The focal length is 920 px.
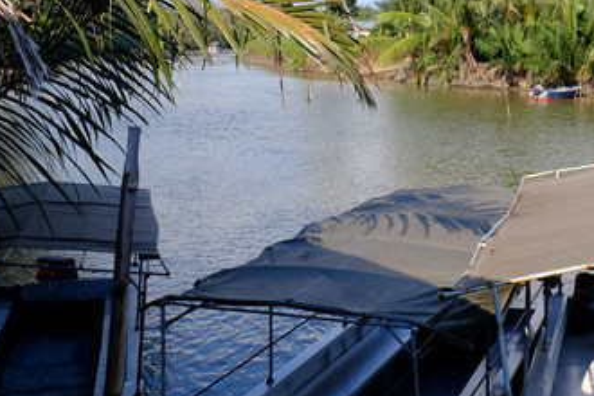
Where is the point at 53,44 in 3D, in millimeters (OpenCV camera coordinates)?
(-1426, -922, 5689)

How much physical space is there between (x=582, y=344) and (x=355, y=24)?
4359mm

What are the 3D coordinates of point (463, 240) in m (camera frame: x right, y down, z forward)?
(1.43, 0.37, 7.89)

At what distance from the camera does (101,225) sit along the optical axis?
9357 millimetres

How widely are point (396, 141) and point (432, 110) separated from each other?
7835 millimetres

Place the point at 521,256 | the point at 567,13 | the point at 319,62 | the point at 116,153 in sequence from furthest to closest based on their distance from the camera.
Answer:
1. the point at 567,13
2. the point at 116,153
3. the point at 521,256
4. the point at 319,62

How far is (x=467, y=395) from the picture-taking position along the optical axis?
7.43 m

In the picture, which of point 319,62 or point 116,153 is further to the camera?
point 116,153

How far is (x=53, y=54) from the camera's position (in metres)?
5.84

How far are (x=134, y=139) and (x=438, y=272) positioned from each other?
4376mm

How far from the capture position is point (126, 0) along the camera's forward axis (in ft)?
15.6

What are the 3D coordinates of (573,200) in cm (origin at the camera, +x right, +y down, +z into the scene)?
(227, 3, 743)

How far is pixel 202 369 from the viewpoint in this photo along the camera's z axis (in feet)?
35.8

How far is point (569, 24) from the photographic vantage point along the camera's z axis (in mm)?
37496

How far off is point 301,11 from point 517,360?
4.52 metres

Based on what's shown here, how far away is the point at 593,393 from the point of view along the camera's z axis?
7.18m

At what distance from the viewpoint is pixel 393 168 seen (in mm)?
21496

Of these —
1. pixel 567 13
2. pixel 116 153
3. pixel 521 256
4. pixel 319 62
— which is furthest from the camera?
pixel 567 13

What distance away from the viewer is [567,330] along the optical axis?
855 cm

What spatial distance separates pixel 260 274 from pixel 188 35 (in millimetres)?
1939

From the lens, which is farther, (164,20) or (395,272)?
(395,272)

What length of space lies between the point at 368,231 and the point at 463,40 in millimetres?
37124

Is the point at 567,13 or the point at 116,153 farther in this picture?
the point at 567,13
